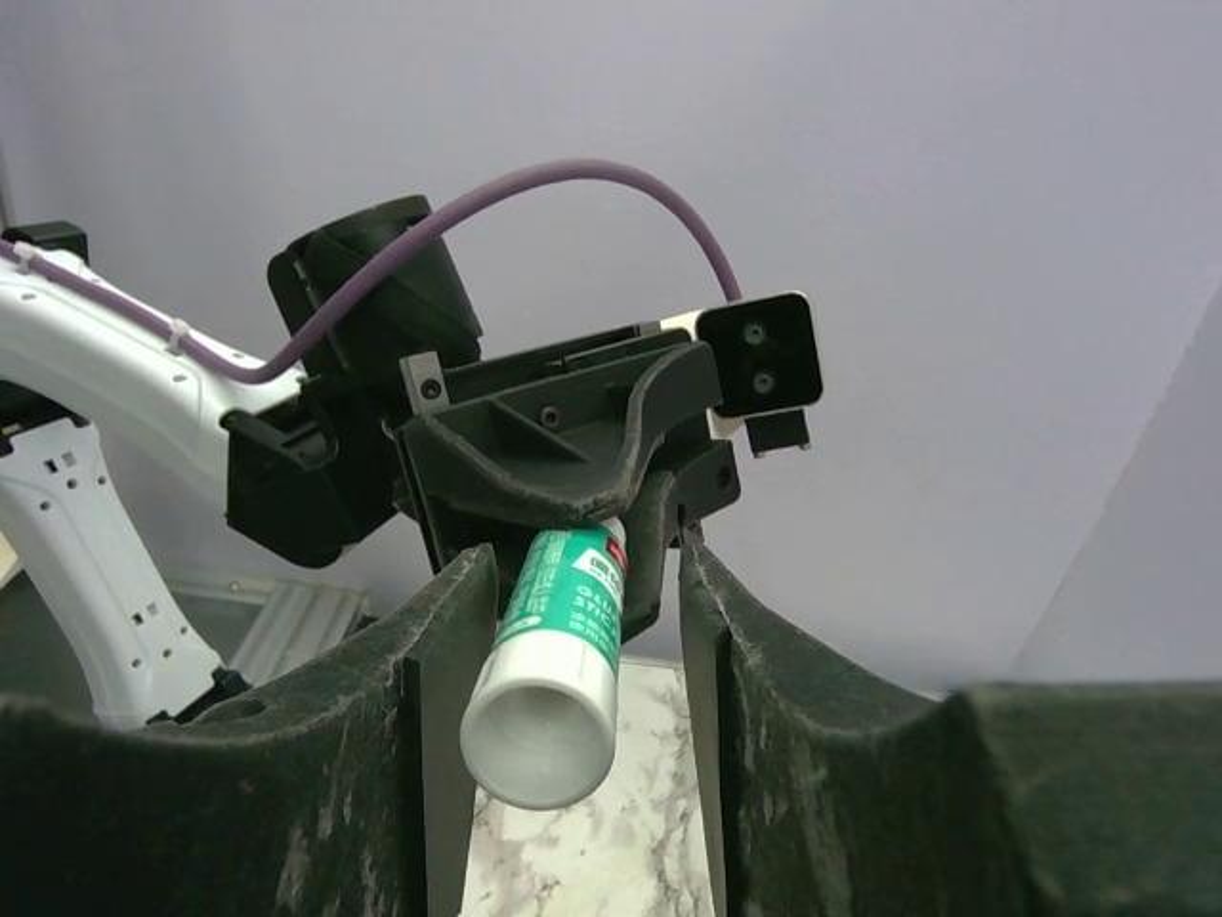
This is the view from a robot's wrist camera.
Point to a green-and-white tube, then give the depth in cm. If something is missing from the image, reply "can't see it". (566, 639), 10.1 cm
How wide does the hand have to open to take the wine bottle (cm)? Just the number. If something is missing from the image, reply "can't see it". can't see it
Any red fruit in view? No.
